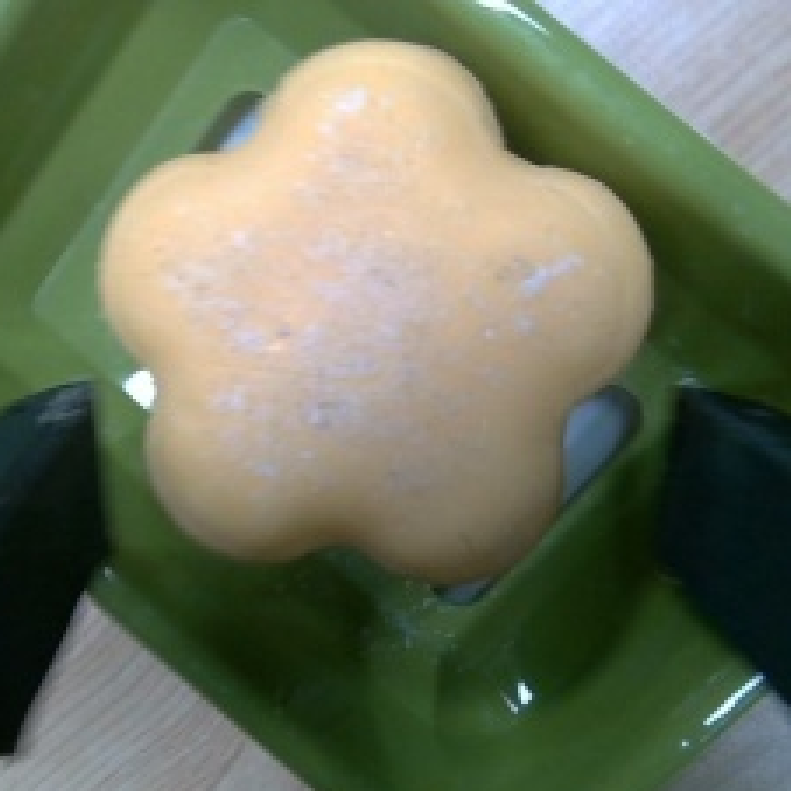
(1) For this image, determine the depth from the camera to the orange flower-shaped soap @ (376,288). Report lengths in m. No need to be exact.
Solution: 0.08
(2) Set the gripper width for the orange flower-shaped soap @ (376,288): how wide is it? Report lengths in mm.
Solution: 56
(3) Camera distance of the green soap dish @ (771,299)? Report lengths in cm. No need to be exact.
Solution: 9
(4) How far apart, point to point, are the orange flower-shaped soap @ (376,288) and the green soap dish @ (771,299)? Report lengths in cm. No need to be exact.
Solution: 5
